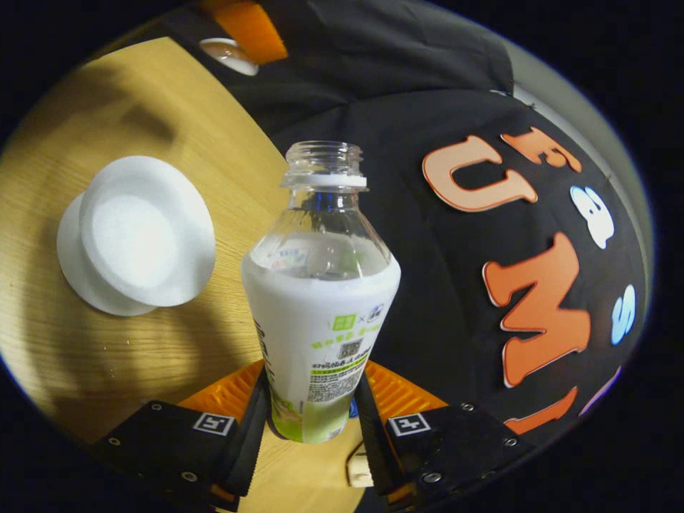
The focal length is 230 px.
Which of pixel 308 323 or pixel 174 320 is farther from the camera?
pixel 174 320

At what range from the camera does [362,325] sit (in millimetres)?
67

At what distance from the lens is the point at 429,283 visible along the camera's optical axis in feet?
1.65

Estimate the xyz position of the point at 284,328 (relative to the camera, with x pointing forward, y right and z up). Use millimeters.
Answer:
(63, -17, -24)

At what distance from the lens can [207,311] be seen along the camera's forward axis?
17.4 centimetres

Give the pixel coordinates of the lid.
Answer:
(227, 51)

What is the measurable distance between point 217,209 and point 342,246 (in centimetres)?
23.8

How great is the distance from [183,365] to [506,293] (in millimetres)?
587

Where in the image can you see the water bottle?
(320,299)

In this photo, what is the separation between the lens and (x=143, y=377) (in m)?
0.09

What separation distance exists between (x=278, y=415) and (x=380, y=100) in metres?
0.89

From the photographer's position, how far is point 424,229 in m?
0.54

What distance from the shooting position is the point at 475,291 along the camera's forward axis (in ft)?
1.49

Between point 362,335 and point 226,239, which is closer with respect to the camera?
point 362,335

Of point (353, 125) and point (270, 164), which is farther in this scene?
point (353, 125)

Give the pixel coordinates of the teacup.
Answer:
[147, 229]

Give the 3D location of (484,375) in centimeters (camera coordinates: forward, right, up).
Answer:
(37.6, 33.9, -29.9)

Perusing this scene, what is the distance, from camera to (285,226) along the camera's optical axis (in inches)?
2.80

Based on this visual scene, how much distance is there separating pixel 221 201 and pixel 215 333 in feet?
0.61

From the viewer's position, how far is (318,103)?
2.082ft
